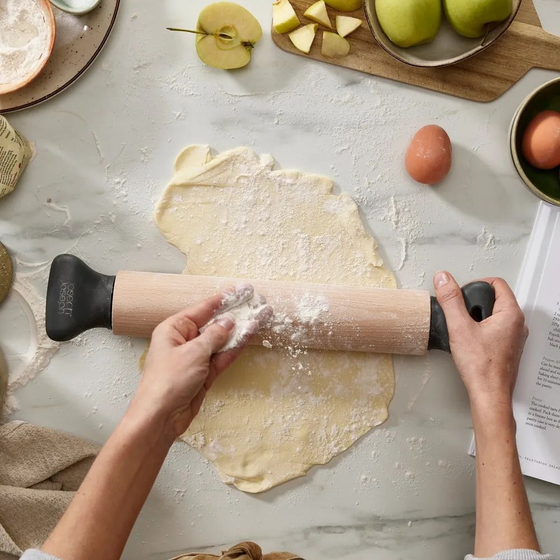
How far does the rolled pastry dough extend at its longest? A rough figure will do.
31 cm.
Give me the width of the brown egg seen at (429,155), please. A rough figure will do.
4 cm.
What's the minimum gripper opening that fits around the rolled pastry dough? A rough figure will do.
20 cm.
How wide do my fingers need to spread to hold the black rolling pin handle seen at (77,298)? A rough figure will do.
7 cm.
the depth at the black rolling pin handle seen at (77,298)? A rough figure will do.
72 cm.
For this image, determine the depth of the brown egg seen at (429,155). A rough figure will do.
75 cm.
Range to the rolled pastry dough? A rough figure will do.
76 cm.
